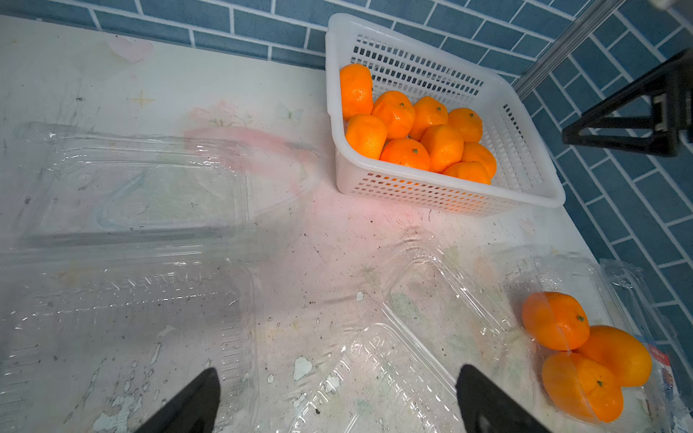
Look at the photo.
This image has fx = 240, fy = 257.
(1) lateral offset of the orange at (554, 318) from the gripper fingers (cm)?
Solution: right: 28.2 cm
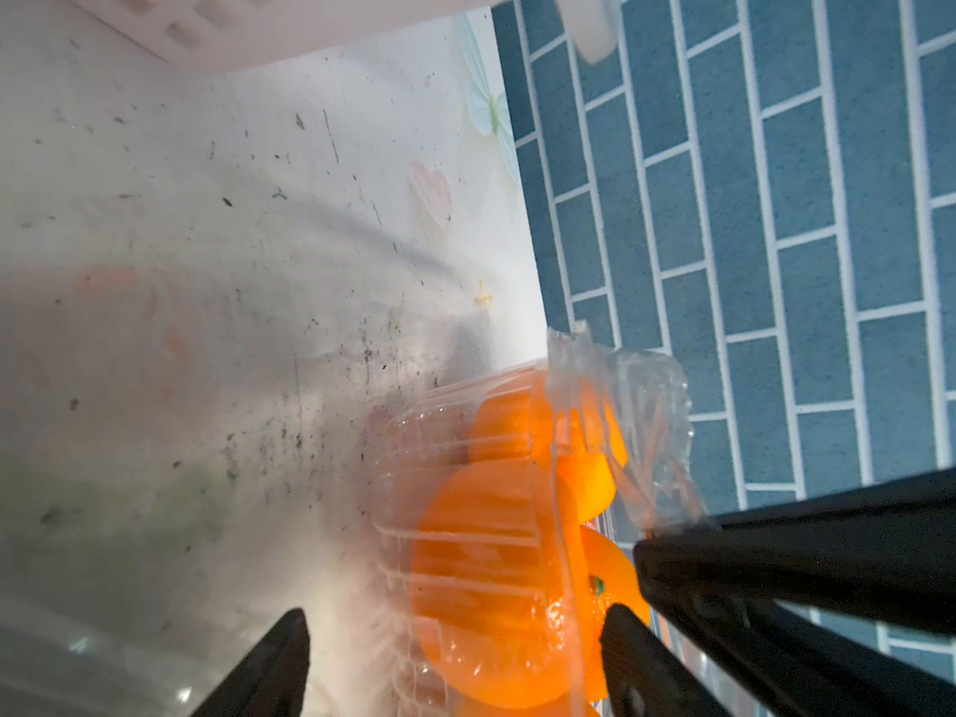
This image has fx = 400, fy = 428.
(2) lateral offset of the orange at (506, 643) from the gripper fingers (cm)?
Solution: right: 1.3 cm
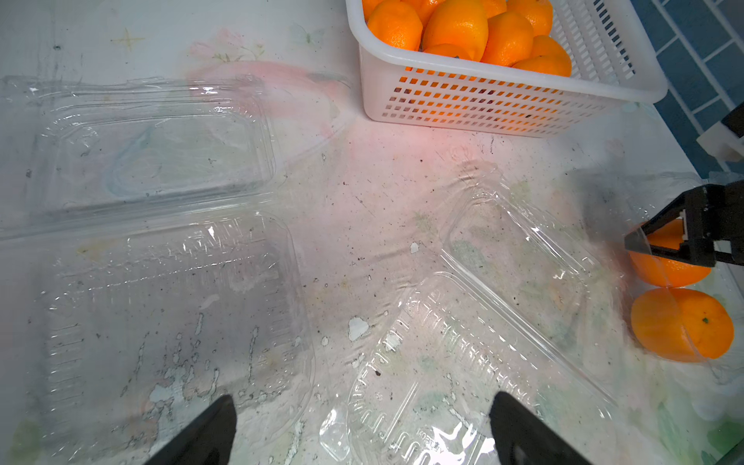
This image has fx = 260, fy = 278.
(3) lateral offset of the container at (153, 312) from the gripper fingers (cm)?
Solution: left: 17.1 cm
